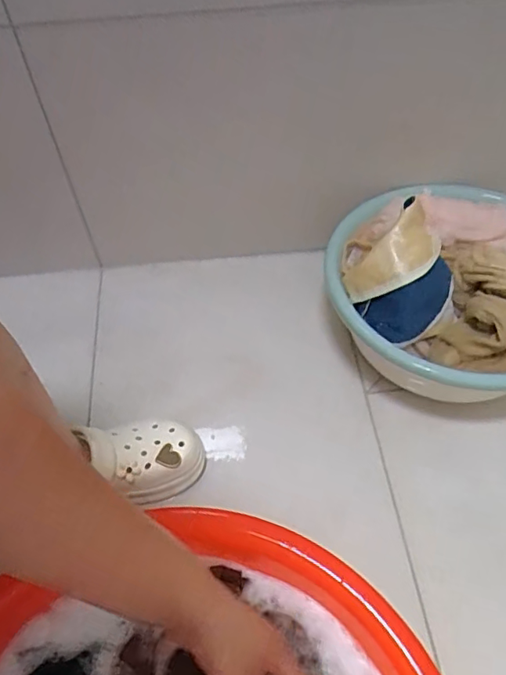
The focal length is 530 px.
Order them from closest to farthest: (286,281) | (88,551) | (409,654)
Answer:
1. (88,551)
2. (409,654)
3. (286,281)

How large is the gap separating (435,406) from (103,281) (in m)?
0.61

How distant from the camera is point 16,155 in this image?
86.7cm

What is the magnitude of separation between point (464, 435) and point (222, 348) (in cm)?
41.0

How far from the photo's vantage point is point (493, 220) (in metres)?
0.87

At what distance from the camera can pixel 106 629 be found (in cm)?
49.1

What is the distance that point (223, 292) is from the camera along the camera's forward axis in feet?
3.18

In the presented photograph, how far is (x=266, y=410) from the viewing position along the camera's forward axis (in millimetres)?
848

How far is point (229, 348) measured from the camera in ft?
3.02

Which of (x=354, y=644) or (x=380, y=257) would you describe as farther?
(x=380, y=257)

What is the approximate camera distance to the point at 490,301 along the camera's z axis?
72.2 centimetres

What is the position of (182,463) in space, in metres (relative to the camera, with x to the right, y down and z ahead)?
(-0.091, 0.163, 0.686)

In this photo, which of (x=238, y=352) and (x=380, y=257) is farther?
(x=238, y=352)

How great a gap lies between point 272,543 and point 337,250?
0.49 meters

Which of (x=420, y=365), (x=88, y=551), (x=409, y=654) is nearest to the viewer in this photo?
(x=88, y=551)

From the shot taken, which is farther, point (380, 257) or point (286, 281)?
point (286, 281)

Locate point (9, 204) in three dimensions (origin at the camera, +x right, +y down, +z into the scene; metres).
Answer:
(-0.432, -0.235, 0.941)

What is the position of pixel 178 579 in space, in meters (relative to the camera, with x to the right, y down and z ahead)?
(-0.052, 0.171, 0.377)

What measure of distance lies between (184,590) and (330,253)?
593mm

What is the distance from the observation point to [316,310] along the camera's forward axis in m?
0.90

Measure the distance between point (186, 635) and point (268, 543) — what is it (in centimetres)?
14.0

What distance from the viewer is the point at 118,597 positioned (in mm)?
368

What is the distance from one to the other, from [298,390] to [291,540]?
378mm
